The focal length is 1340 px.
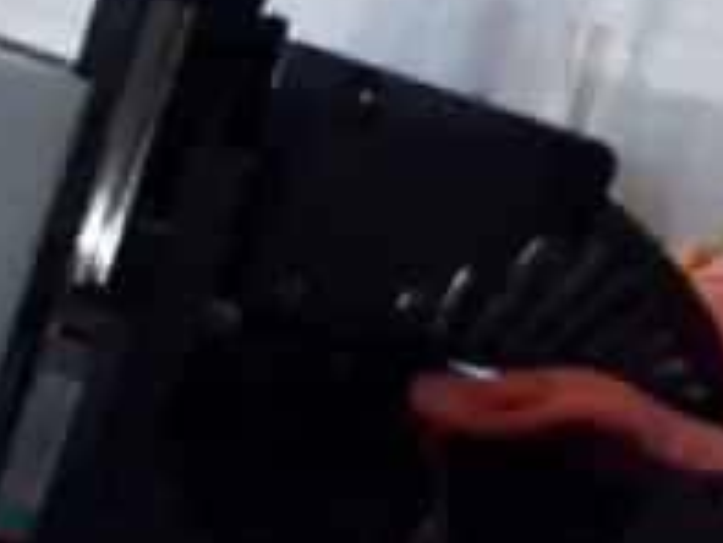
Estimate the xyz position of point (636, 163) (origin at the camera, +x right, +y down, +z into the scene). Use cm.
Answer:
(6.7, -2.6, 32.6)

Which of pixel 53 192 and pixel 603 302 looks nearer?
pixel 53 192

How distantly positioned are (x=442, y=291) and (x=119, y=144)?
0.185 ft

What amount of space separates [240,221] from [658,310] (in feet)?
0.233

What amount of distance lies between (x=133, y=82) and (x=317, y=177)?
3.2 centimetres

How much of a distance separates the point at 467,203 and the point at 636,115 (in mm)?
126

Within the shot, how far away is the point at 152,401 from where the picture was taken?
205 mm

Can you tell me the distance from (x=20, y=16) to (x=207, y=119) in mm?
307

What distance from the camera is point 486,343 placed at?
0.725 feet

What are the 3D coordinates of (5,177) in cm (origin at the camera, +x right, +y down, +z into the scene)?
(-5.0, -1.3, 19.0)

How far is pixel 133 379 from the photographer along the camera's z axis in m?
0.204

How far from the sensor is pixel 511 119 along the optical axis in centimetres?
21.5

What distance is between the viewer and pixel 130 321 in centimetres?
20.4

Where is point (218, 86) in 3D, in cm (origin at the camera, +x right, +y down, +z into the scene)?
(-2.2, -2.8, 20.6)

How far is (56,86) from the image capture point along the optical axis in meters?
0.193

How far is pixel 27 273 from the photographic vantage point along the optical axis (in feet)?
0.651

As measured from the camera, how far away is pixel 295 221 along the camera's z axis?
21.4 cm

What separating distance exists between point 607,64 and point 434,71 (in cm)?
5.3

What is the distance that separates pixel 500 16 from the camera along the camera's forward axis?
357mm

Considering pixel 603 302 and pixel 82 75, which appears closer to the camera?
pixel 82 75
